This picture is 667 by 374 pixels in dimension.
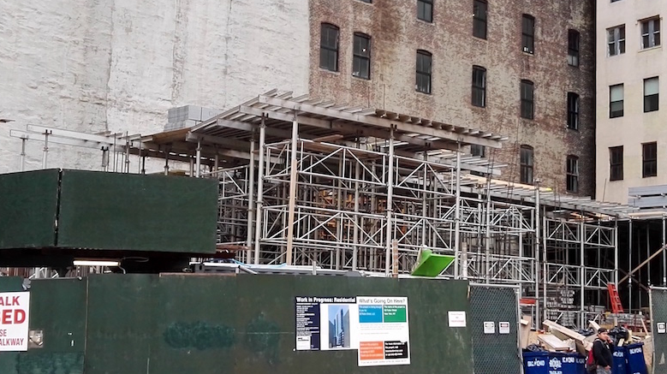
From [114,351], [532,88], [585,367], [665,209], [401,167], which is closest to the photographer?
[114,351]

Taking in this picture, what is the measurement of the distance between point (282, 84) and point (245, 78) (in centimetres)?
159

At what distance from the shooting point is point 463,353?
1980 centimetres

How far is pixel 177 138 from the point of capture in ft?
103

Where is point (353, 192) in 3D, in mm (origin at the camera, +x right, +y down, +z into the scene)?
(553, 164, 31800)

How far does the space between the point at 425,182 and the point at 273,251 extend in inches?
184

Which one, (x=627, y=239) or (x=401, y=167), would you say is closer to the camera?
(x=401, y=167)

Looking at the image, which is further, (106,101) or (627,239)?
(627,239)

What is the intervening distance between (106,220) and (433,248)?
15.8 meters

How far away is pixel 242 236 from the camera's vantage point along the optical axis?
3224 centimetres

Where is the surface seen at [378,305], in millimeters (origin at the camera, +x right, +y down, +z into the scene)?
(756, 1965, 19064)

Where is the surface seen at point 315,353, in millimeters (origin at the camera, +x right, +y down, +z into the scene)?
(-275, 2645, 18393)

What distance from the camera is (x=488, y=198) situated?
35.2 metres

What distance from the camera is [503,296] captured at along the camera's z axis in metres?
21.0

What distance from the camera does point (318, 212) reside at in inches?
1170

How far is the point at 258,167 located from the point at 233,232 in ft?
7.26

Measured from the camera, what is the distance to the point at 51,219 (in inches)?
743

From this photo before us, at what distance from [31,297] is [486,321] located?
8.04 m

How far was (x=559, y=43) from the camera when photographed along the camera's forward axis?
169 ft

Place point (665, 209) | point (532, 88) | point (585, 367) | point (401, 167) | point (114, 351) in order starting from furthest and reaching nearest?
1. point (532, 88)
2. point (665, 209)
3. point (401, 167)
4. point (585, 367)
5. point (114, 351)

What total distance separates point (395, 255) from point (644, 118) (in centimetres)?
2428

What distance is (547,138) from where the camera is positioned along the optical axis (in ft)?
164

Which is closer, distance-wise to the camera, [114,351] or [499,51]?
[114,351]
